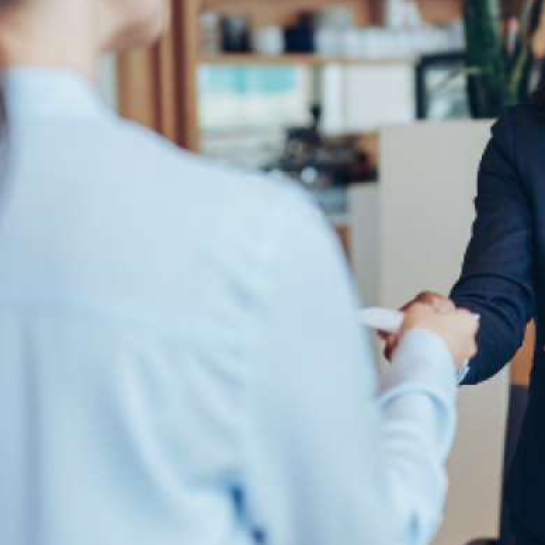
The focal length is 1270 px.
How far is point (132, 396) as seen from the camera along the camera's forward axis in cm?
66

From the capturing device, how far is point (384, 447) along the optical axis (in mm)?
831

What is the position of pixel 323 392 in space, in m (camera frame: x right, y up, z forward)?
(0.03, -0.07, 0.70)

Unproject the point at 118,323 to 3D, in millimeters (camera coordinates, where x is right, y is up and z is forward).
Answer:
(-79, -26, 660)

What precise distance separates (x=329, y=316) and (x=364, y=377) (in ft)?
0.17

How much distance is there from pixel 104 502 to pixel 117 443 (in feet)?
0.11

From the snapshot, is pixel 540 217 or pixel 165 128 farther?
pixel 165 128

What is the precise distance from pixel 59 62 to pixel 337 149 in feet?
17.9

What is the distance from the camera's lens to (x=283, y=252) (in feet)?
2.24

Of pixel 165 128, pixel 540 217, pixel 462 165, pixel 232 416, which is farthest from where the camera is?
pixel 165 128

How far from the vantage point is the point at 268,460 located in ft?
2.30

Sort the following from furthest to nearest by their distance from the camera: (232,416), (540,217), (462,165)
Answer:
1. (462,165)
2. (540,217)
3. (232,416)

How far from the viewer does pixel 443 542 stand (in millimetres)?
3497

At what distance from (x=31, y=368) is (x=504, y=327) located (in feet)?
3.54

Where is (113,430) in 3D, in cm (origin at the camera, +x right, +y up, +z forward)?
(-8, -8, 67)

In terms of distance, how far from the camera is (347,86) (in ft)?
21.9

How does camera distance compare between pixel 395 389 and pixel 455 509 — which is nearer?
pixel 395 389

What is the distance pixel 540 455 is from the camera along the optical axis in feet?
5.55

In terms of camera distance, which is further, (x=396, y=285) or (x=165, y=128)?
(x=165, y=128)

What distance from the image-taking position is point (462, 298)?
66.2 inches

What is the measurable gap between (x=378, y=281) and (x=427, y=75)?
1.26 meters

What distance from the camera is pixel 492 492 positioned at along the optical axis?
3393 mm

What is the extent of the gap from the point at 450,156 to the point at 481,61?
260mm
